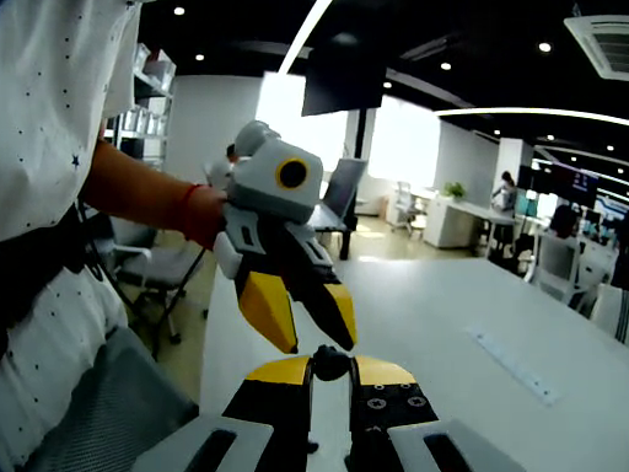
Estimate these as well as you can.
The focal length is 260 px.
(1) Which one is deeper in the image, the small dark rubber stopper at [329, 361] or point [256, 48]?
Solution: point [256, 48]
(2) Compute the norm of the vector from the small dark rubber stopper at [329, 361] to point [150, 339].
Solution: 1.54 metres
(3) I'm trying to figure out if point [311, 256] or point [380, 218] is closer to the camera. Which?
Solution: point [311, 256]
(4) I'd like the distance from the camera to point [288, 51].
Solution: 3.09 metres
